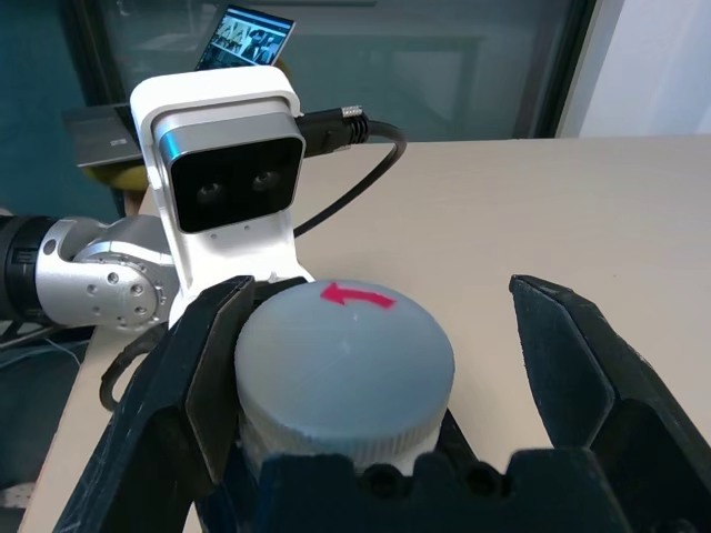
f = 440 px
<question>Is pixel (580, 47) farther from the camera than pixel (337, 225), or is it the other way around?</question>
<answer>pixel (580, 47)</answer>
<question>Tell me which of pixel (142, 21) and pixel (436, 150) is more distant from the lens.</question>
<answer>pixel (142, 21)</answer>
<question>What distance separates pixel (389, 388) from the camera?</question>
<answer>92 millimetres</answer>
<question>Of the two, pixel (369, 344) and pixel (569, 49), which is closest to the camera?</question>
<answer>pixel (369, 344)</answer>
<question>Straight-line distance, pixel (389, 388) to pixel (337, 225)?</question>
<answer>425 millimetres</answer>
